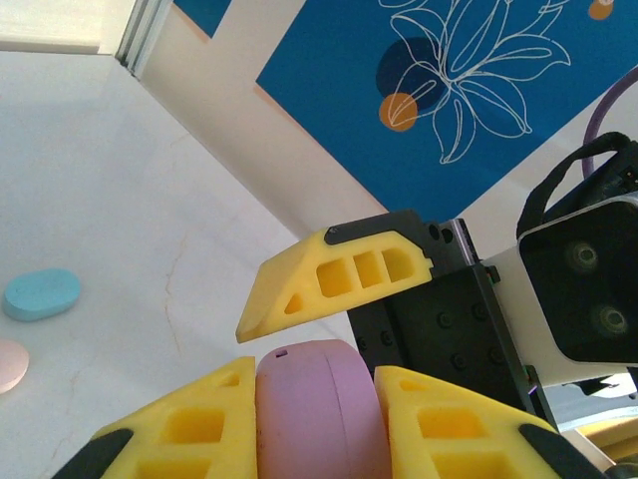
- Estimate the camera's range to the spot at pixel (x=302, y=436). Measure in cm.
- about 6.7 centimeters
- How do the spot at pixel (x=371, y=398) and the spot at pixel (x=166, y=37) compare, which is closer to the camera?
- the spot at pixel (x=371, y=398)
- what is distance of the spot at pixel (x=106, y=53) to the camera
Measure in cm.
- about 72.3 centimeters
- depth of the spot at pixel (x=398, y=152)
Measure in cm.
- about 65.0 centimeters
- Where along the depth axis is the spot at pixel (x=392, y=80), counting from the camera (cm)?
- about 61.3 centimeters
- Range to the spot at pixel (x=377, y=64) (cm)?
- about 61.2 centimeters
